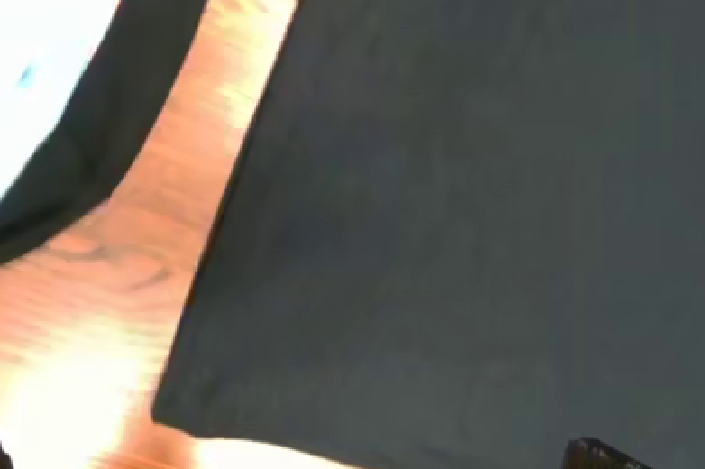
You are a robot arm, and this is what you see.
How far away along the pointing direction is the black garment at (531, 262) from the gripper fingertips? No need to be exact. It's 25 cm.
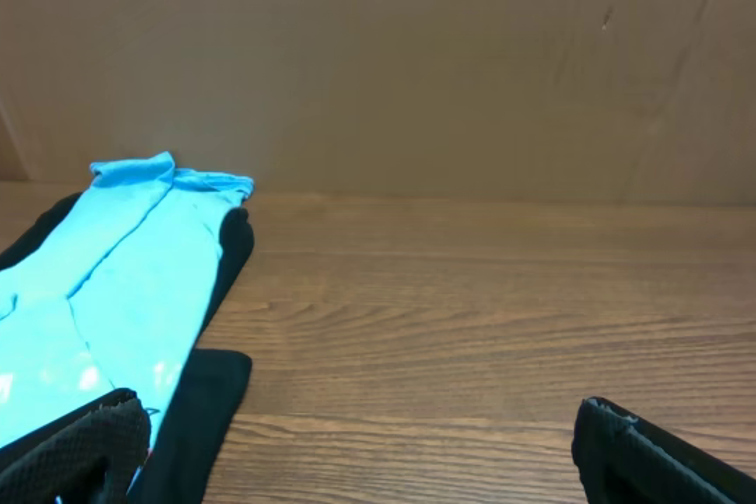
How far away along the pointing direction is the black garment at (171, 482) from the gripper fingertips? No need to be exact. It's 10 cm.
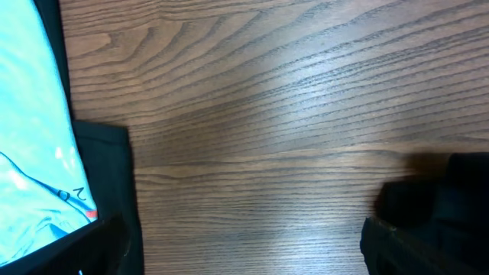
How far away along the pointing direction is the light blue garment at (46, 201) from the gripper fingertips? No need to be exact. It's 10 cm.
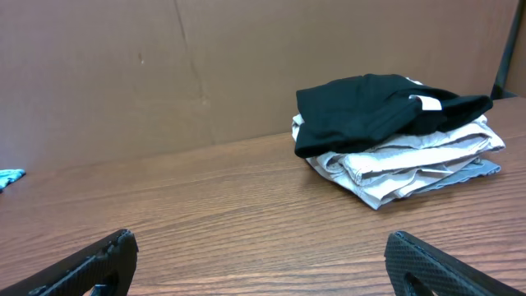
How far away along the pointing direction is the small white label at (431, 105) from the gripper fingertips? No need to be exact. It's 25 cm.
